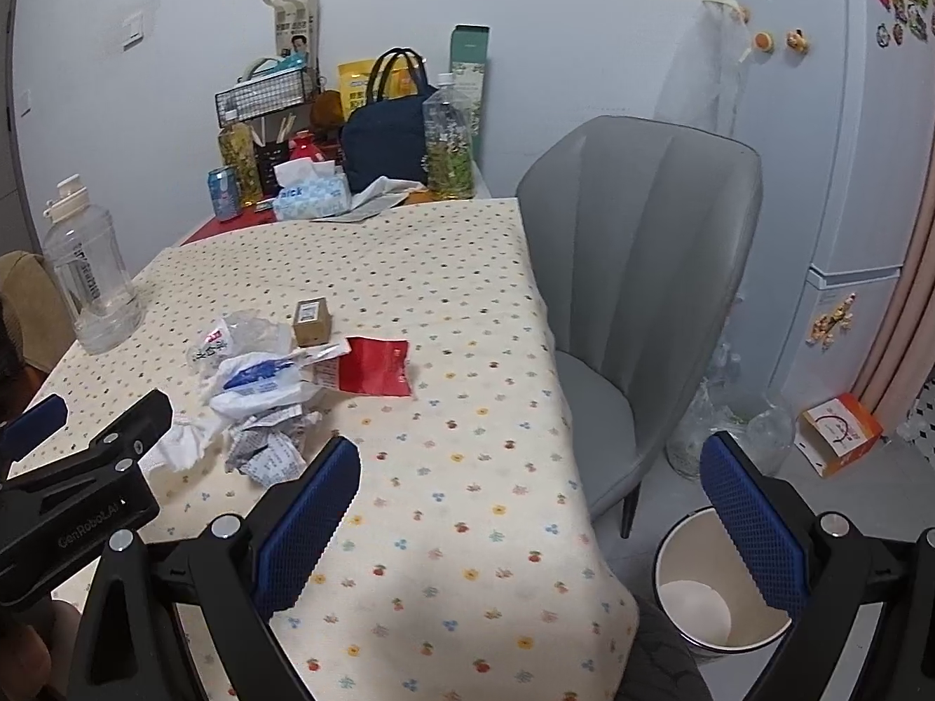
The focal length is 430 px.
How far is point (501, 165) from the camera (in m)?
1.15
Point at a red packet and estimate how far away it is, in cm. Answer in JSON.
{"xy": [373, 369], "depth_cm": 33.1}
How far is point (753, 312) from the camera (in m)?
1.12
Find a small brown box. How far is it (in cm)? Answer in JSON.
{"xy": [311, 315], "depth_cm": 37.4}
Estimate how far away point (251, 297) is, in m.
0.46
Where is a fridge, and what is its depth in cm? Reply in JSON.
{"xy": [837, 109], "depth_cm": 68.6}
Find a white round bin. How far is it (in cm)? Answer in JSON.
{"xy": [704, 587], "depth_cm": 63.2}
